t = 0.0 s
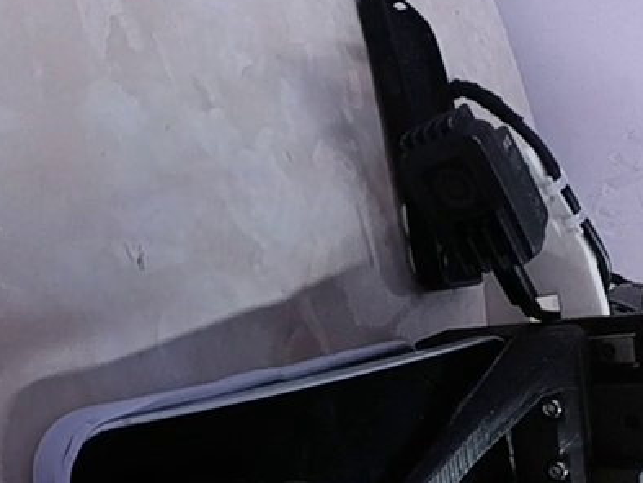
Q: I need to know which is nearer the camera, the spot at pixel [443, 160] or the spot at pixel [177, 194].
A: spot at pixel [177, 194]
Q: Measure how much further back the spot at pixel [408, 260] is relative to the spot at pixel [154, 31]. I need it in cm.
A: 10.2
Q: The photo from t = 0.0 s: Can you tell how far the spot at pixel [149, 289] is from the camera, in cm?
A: 13.0
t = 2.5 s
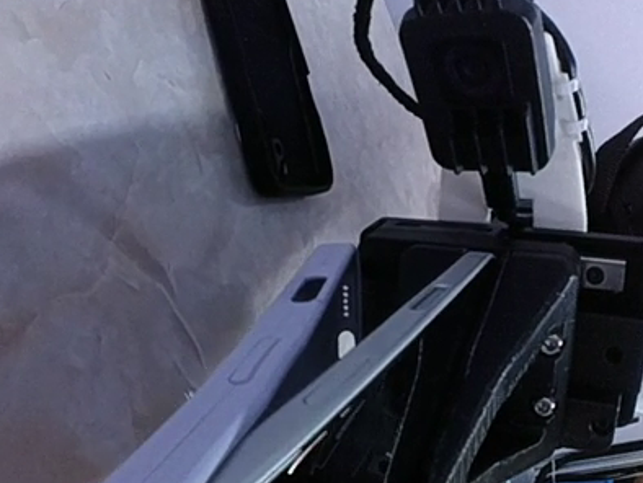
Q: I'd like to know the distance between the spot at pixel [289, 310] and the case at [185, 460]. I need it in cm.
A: 5.4
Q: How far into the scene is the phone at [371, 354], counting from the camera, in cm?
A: 9.6
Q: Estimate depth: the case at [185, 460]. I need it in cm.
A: 6.3
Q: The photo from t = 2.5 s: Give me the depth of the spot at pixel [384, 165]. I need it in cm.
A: 44.7
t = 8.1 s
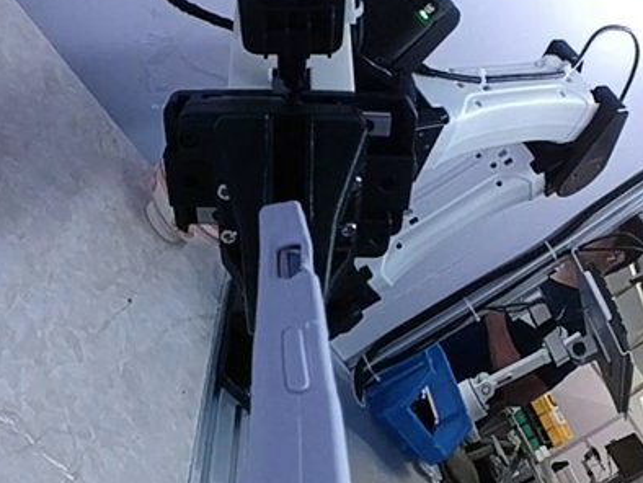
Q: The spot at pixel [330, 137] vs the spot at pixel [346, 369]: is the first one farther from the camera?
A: nope
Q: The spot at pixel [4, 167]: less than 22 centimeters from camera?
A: nope
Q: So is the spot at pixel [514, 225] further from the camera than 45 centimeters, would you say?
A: yep
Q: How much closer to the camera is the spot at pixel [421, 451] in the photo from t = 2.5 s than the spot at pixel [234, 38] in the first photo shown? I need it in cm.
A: 5.9
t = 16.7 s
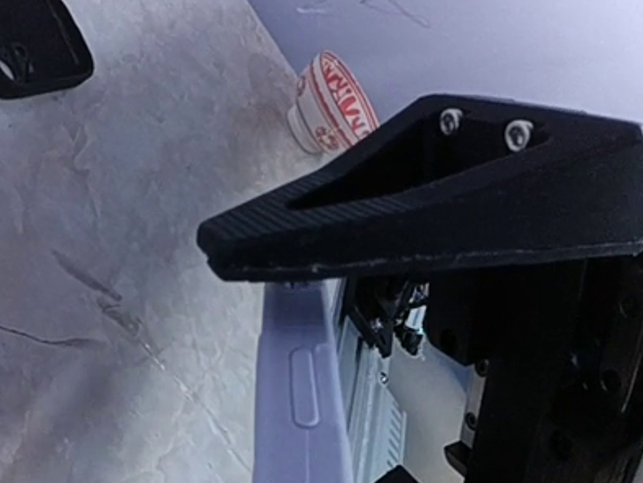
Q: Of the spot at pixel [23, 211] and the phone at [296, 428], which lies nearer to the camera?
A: phone at [296, 428]
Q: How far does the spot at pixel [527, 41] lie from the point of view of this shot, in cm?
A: 64.0
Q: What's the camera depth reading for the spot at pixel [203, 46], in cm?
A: 43.6
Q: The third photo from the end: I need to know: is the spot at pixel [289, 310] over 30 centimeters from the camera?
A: nope
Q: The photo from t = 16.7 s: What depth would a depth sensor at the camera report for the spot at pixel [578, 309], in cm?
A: 12.4
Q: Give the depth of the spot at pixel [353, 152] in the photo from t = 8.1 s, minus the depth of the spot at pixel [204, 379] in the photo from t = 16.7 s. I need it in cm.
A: -8.3
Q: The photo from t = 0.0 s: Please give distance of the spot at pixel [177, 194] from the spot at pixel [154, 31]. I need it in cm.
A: 4.7
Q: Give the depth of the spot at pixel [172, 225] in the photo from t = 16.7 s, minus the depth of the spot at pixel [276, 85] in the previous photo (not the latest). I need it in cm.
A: 8.7
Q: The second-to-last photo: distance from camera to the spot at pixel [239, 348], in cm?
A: 55.5
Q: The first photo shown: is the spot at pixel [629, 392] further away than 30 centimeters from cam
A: nope
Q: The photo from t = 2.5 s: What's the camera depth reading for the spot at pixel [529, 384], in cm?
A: 15.4
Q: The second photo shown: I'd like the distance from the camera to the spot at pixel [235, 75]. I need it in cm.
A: 26.1
